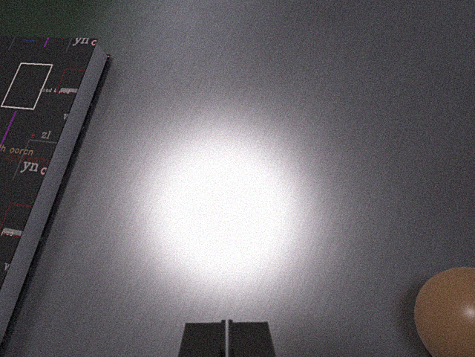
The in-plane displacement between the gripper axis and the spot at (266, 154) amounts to 2.7 cm right and 5.8 cm up.
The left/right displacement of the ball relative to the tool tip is 9.3 cm right.
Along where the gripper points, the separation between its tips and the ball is 4.0 cm.
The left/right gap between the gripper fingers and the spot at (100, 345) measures 7.6 cm left.
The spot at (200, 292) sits 11.1 cm from the gripper's fingertips.
